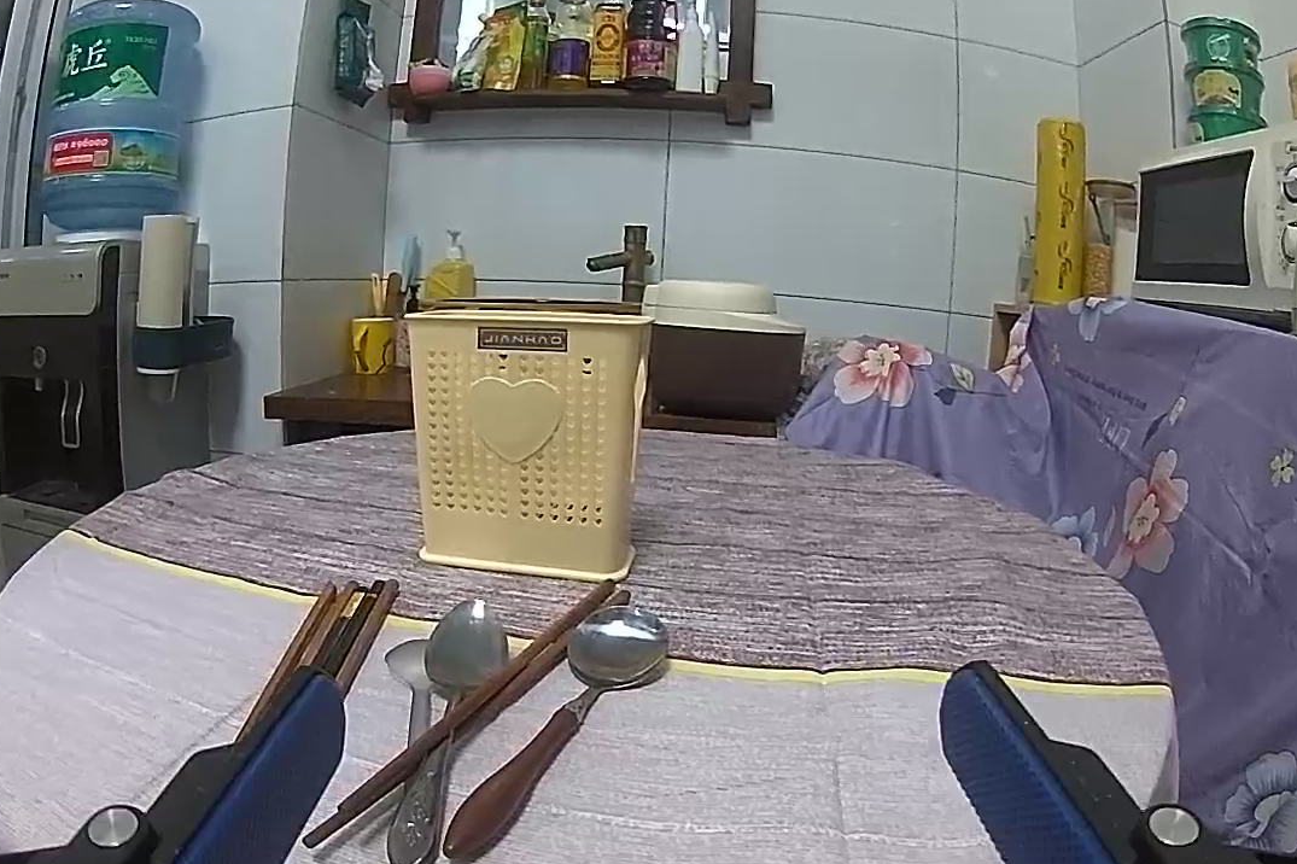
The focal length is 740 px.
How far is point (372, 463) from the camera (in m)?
0.676
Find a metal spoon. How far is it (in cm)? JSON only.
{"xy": [621, 646], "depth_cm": 32.6}
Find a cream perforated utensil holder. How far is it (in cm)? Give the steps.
Position in the image: (527, 401)
Edge pixels: (415, 432), (636, 449)
Apparent size = √((636 - 415)² + (449 - 432)²) = 222 px
Physical size ≈ 13.4 cm
Depth = focal length × physical size / apparent size = 740 × 13.4 / 222 = 44.7 cm
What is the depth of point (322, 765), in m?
0.094
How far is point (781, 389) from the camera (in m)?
1.015
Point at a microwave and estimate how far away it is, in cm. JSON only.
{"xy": [1225, 210], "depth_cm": 73.1}
